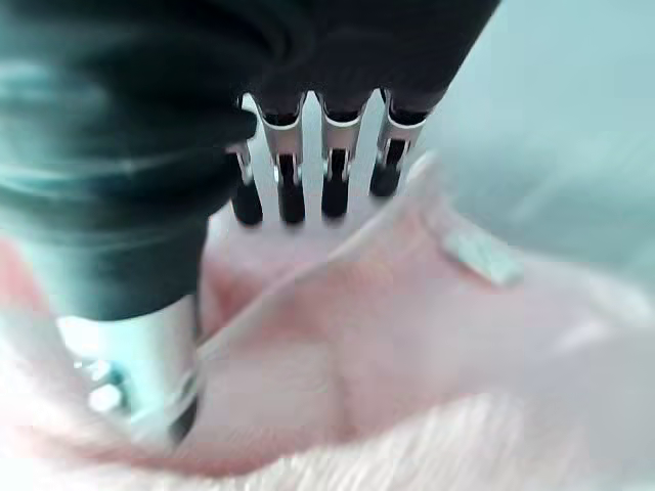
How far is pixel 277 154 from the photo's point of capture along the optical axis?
0.14 m

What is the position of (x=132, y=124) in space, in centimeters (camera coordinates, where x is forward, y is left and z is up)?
(4.6, 2.5, 1.9)

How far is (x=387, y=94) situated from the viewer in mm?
101

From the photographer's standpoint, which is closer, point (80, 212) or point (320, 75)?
point (80, 212)

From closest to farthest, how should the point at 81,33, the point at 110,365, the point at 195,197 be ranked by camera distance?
the point at 81,33 < the point at 195,197 < the point at 110,365

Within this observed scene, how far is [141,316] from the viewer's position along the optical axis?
0.240ft

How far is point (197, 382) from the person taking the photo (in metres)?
0.12

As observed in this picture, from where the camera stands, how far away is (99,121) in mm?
44

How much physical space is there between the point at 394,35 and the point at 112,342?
0.303 feet

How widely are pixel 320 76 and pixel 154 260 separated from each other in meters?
0.06

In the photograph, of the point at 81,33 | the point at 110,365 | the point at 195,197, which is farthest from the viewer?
the point at 110,365

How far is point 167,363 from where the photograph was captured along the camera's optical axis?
97 mm

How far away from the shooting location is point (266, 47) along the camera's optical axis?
59 mm

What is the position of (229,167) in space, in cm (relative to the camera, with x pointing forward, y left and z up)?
(6.7, 1.7, 1.9)

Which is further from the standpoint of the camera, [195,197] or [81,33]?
[195,197]

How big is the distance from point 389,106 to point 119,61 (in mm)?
92

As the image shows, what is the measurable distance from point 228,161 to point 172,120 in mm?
17

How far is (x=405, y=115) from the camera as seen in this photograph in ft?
0.38

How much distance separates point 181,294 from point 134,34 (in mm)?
54

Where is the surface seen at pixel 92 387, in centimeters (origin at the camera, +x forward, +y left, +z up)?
(8.8, 6.0, -3.4)

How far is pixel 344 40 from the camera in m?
0.07

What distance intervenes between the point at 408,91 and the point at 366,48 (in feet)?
0.10

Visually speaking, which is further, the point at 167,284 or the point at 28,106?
the point at 167,284
